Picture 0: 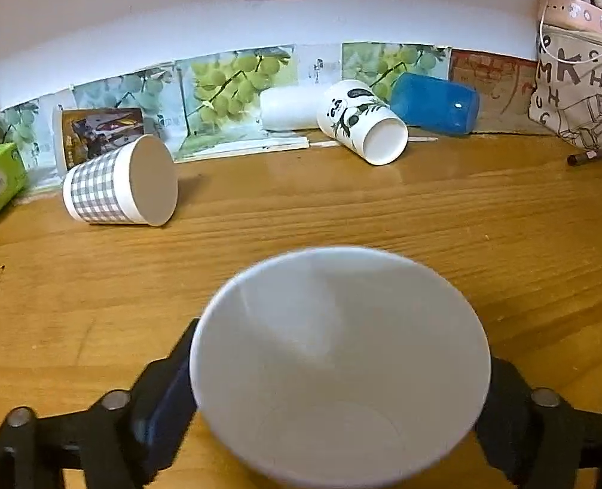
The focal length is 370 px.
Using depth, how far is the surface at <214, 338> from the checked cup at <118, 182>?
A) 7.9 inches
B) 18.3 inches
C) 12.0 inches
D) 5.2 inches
A) 7.9 inches
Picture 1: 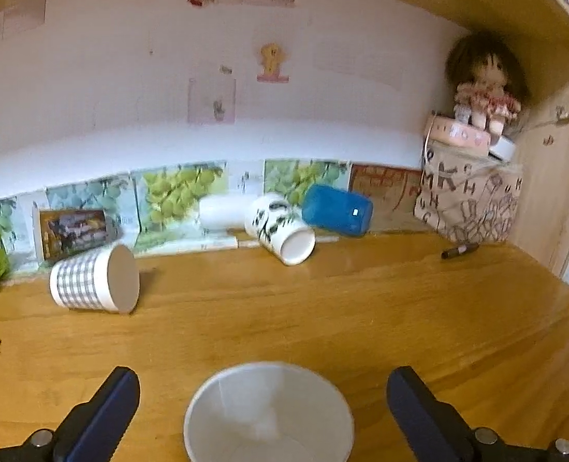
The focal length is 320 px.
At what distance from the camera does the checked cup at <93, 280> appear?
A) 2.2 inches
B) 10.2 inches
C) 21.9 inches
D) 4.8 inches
B) 10.2 inches
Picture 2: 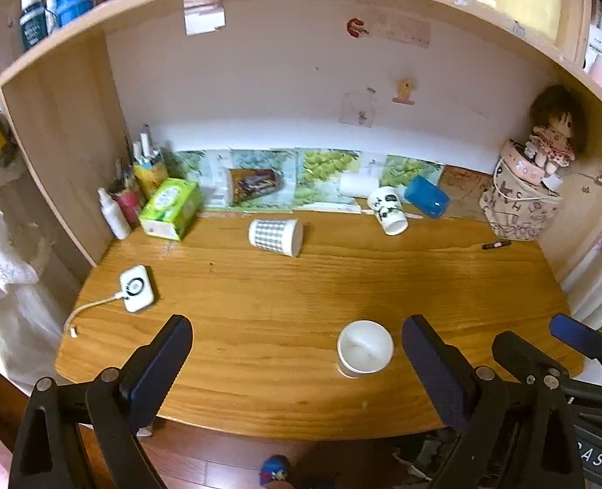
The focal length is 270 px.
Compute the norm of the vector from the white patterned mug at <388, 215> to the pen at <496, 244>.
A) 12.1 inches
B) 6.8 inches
A) 12.1 inches
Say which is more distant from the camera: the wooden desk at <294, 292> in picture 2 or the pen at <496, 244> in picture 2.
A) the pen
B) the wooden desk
A) the pen
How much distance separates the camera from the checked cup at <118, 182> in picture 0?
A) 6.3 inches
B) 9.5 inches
B) 9.5 inches
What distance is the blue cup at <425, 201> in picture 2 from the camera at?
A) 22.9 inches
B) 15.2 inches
A) 22.9 inches
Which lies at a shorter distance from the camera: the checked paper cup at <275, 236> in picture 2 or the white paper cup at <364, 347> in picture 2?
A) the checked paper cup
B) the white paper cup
B) the white paper cup
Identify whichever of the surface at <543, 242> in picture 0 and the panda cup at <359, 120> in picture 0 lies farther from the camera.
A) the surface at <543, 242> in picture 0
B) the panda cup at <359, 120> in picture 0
B) the panda cup at <359, 120> in picture 0
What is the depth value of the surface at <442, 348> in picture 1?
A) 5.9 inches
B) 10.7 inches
B) 10.7 inches
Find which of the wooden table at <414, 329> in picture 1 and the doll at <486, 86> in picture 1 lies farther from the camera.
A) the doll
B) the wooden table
A) the doll
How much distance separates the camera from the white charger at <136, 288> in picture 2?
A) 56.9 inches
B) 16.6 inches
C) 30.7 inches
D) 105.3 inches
B) 16.6 inches
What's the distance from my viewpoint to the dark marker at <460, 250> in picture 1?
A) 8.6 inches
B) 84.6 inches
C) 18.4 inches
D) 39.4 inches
C) 18.4 inches
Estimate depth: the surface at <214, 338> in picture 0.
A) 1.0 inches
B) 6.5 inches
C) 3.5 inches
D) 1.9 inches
C) 3.5 inches
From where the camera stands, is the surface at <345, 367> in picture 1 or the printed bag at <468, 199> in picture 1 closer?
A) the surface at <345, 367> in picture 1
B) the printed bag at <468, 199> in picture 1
A) the surface at <345, 367> in picture 1
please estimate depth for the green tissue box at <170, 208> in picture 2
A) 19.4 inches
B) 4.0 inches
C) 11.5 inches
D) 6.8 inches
A) 19.4 inches
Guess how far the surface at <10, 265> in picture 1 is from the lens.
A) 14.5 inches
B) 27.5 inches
A) 14.5 inches
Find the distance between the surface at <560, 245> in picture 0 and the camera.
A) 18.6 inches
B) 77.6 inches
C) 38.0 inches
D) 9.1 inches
D) 9.1 inches
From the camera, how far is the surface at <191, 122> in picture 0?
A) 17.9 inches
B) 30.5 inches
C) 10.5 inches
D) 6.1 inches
A) 17.9 inches
